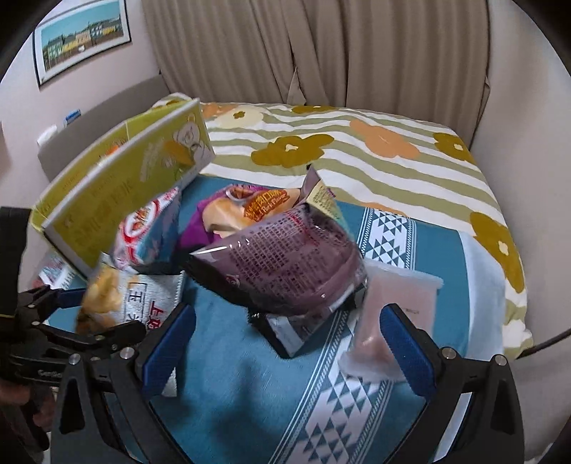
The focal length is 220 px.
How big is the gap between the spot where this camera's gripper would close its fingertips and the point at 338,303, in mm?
32

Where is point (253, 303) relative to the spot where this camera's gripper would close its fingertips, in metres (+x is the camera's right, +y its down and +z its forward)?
(-0.021, 0.001, 0.005)

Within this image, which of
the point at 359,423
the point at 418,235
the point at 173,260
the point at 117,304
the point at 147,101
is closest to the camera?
the point at 359,423

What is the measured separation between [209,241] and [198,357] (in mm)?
108

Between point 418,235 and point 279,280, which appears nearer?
point 279,280

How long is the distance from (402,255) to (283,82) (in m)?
1.316

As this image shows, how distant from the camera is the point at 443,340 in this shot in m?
0.150

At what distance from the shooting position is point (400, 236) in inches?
9.23

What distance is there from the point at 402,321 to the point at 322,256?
0.194 feet

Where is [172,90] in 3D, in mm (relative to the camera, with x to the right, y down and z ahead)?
(-849, -1153, 1178)

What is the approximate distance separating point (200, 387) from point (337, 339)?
12.9 centimetres

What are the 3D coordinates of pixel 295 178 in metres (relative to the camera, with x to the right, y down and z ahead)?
(0.025, -0.178, 0.583)

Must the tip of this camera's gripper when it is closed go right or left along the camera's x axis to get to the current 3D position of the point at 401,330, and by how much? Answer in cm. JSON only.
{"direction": "right", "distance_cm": 5.3}

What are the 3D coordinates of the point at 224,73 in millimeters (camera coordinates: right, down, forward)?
(-419, -1164, 1114)

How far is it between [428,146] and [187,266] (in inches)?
38.69

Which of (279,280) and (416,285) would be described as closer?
(279,280)

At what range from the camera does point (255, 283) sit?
4.88 inches

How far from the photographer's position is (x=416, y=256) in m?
0.215

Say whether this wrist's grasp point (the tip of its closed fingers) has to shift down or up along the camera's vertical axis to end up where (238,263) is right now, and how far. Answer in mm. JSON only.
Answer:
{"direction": "up", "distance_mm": 25}

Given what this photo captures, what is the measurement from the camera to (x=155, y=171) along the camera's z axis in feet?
0.813

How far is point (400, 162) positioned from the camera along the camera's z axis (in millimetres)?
639

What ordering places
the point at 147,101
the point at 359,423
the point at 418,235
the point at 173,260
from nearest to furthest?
1. the point at 359,423
2. the point at 173,260
3. the point at 418,235
4. the point at 147,101

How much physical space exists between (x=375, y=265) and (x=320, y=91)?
1273 millimetres

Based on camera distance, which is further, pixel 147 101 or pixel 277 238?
pixel 147 101

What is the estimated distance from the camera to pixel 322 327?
181 millimetres

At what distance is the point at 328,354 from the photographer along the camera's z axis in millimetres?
165

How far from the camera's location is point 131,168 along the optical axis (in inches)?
8.14
